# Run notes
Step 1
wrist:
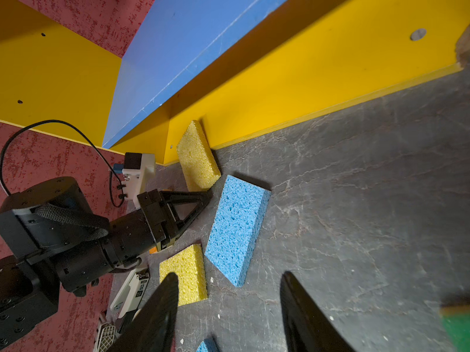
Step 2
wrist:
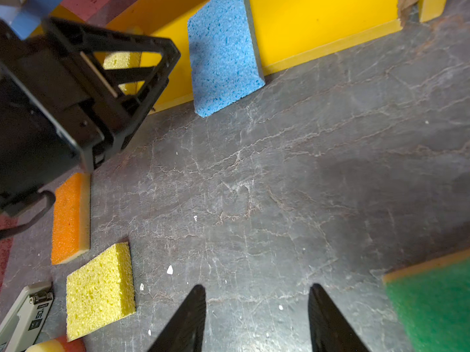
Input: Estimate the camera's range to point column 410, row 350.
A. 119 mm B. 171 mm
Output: A.
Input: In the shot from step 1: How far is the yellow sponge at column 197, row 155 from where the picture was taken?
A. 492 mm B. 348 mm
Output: B.
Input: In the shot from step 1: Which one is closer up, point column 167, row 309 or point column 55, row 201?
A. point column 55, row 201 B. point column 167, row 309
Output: B.
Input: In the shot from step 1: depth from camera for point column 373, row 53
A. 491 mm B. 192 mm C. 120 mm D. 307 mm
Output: B.
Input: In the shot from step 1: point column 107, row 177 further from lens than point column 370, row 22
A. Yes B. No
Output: A.
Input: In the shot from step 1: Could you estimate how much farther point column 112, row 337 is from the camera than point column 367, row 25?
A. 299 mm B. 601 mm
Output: A.
